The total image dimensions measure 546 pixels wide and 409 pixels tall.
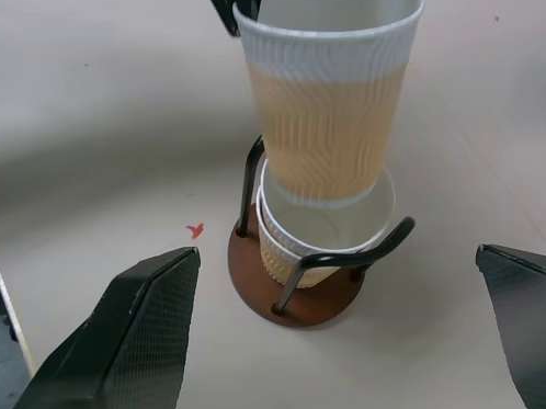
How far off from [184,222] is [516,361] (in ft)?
0.906

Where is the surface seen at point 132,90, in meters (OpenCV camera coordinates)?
(-0.118, -0.096, 0.375)

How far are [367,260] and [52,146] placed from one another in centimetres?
26.6

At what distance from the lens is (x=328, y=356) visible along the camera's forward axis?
0.298m

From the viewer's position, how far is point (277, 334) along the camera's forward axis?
30.2 centimetres

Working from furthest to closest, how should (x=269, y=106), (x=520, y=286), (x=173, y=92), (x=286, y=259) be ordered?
(x=173, y=92)
(x=286, y=259)
(x=269, y=106)
(x=520, y=286)

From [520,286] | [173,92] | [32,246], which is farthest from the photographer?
[173,92]

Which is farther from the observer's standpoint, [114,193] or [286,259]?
[114,193]

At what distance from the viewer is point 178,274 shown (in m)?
0.089

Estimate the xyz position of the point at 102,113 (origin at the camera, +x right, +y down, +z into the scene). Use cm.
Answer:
(-13.8, -7.4, 36.3)

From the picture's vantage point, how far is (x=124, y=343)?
64mm

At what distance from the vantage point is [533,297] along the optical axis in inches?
3.04

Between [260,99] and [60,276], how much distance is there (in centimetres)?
21.4

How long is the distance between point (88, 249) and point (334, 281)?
0.179m

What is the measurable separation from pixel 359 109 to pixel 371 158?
33 mm

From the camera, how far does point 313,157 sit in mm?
186

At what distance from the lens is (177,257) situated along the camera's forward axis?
93 mm

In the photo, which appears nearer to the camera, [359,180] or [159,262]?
[159,262]

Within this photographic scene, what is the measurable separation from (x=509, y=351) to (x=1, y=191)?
0.347 m

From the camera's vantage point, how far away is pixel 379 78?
0.519ft

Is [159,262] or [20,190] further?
[20,190]

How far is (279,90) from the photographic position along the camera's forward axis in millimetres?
163

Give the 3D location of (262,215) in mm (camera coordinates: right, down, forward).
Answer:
(-5, 6, 242)
